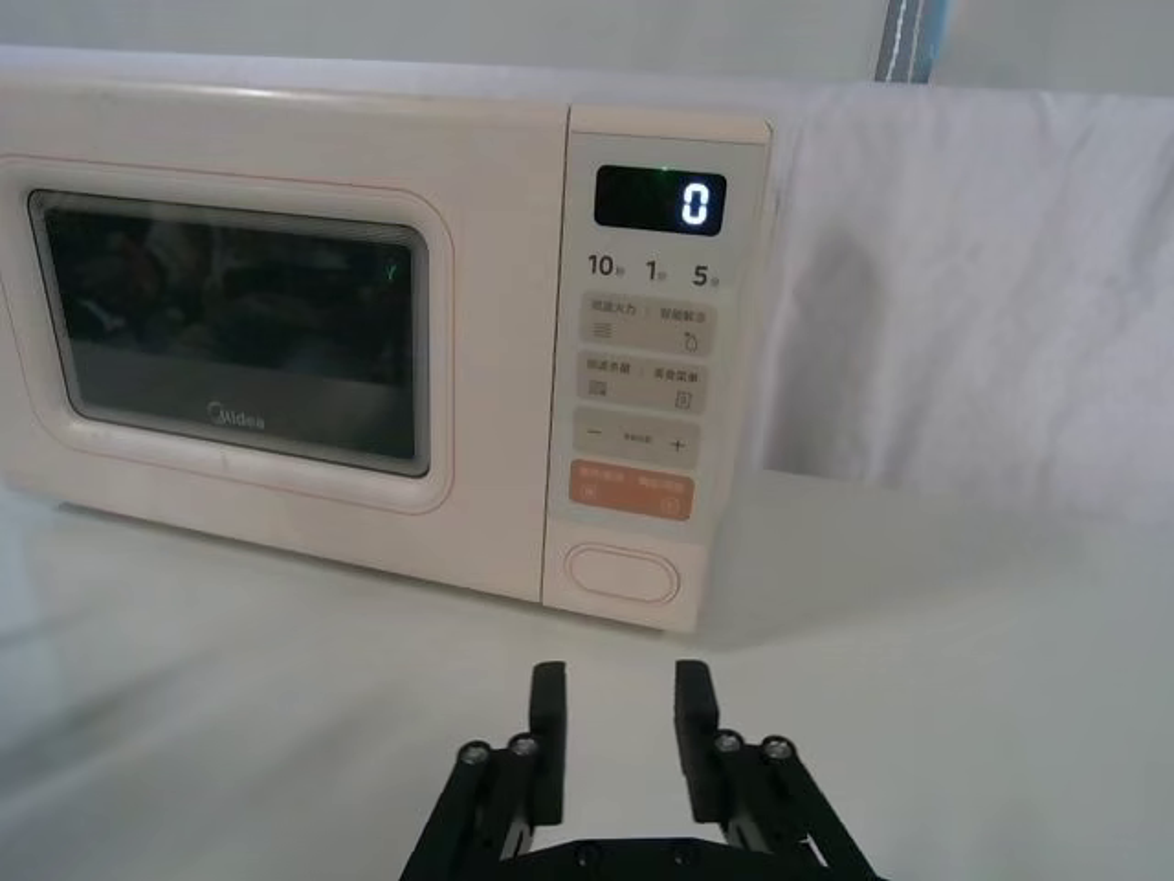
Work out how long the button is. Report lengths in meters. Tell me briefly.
About 0.057 m.

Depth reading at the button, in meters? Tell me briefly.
Close to 0.359 m.

